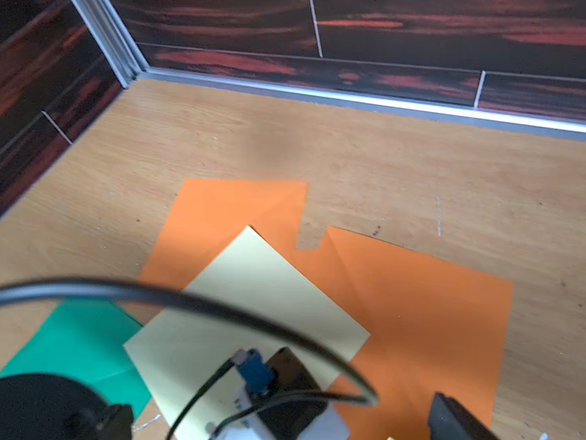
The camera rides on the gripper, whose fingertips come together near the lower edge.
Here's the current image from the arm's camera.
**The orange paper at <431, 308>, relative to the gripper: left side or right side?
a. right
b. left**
a. right

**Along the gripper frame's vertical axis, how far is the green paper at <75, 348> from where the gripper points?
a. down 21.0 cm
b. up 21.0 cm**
a. down 21.0 cm

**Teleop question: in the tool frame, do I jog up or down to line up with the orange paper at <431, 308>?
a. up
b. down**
b. down

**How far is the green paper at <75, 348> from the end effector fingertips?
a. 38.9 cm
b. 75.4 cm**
a. 38.9 cm

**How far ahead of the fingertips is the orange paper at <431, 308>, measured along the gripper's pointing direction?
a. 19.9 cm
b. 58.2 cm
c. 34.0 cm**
a. 19.9 cm

